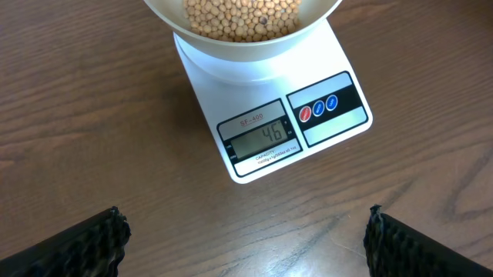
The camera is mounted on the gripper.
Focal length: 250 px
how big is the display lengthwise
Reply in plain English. Along its longest axis, the display measures 5.2 centimeters.
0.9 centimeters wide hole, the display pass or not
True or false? False.
